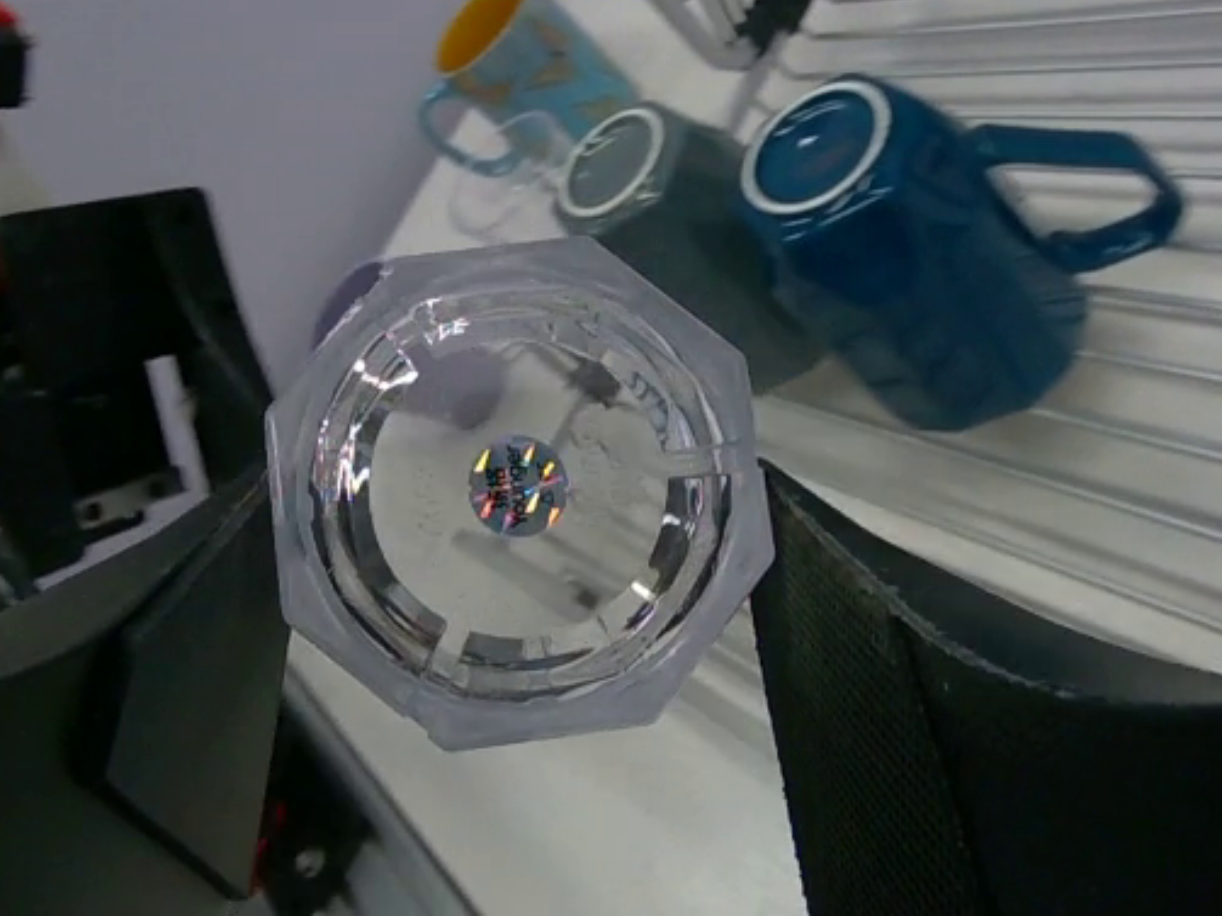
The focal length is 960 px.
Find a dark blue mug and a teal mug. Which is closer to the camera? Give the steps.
Dark blue mug: at (907, 261), depth: about 26.8 cm
Teal mug: at (513, 54), depth: about 58.0 cm
Depths: 26.8 < 58.0
Closer: dark blue mug
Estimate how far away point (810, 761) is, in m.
0.105
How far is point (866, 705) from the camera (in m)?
0.088
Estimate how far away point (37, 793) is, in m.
0.064
